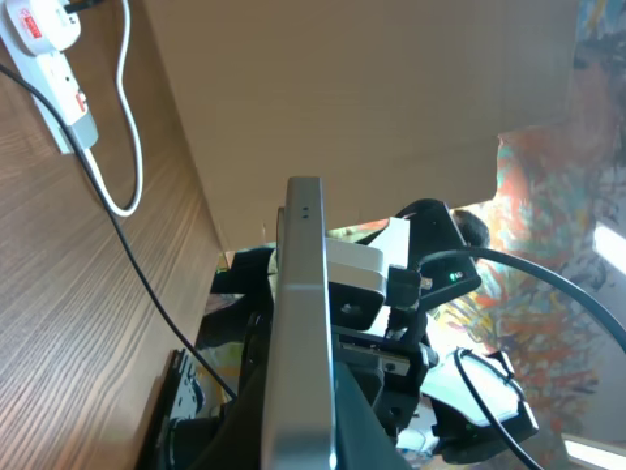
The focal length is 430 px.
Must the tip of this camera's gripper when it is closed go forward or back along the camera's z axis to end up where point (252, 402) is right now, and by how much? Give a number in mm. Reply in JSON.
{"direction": "back", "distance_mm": 23}

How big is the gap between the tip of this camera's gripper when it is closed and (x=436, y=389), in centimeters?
34.1

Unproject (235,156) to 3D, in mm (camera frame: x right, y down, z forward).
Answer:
(-165, -167, 891)

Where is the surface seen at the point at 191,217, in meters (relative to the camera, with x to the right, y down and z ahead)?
(-0.239, -0.034, 0.820)

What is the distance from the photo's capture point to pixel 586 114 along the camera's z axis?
2.465 metres

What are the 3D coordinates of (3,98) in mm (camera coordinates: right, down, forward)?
(-279, -123, 369)

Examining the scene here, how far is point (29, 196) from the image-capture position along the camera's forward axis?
38.3cm

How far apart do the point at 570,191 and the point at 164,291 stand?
109.43 inches

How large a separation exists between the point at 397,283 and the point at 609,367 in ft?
13.406

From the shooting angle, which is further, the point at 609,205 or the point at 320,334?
the point at 609,205

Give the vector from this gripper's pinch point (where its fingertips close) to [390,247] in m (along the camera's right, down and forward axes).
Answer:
(0.040, -0.028, 0.104)

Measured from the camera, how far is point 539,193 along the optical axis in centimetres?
268.2

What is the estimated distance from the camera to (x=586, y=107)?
2.449m

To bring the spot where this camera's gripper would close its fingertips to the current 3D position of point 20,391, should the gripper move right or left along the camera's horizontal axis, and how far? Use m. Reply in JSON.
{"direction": "left", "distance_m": 0.237}

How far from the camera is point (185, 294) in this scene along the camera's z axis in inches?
28.65

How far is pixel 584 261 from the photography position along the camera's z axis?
2.946 m

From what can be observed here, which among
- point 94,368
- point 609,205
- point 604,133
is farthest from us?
point 609,205

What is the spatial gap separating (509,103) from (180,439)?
2.778ft

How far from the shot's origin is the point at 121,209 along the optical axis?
554 mm

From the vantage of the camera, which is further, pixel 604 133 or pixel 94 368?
pixel 604 133

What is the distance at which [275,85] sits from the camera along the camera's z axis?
0.821 m

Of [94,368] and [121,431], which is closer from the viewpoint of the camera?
[94,368]

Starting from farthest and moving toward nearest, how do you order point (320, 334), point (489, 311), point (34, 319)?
point (489, 311), point (34, 319), point (320, 334)

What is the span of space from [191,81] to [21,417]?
2.140 ft

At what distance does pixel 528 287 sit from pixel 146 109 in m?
3.034

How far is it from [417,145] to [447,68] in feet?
0.523

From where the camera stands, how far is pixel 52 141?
42.9 cm
